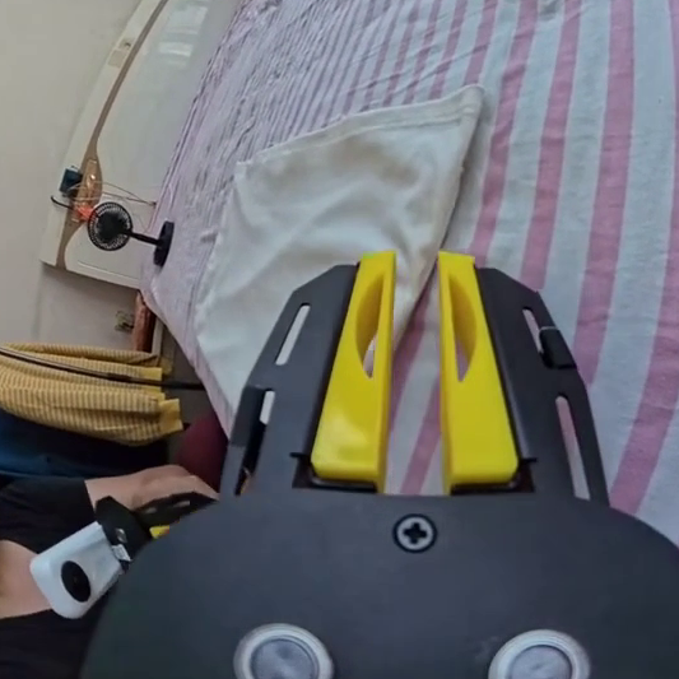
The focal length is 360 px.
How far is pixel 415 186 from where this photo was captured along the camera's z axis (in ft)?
0.797

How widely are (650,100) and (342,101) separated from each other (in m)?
0.371

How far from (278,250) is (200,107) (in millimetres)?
1706

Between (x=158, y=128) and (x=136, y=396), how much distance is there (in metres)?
1.480

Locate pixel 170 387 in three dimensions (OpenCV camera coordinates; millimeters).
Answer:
(-699, 220, 1435)

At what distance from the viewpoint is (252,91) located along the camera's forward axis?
2.760ft

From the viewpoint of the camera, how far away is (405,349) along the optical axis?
0.258m

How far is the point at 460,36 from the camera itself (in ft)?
0.752

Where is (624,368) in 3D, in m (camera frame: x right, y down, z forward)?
(0.129, 0.021, 0.132)

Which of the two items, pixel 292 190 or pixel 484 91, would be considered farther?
pixel 292 190

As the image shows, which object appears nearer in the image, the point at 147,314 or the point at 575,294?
the point at 575,294

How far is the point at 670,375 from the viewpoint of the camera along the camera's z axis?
0.369ft

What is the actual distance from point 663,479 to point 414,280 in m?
0.195

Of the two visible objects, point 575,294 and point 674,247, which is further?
point 575,294

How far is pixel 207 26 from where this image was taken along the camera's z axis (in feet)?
5.103

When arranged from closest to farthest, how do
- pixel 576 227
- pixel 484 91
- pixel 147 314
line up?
pixel 576 227
pixel 484 91
pixel 147 314

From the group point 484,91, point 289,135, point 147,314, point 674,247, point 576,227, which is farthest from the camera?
point 147,314

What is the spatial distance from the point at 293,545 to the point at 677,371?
6.30 inches

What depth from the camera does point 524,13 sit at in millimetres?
172

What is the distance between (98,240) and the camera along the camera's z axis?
1.321 meters

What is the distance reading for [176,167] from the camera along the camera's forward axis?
5.467 ft

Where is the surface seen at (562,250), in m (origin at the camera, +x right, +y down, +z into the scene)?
(0.119, -0.044, 0.162)

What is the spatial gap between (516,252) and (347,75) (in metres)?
0.374
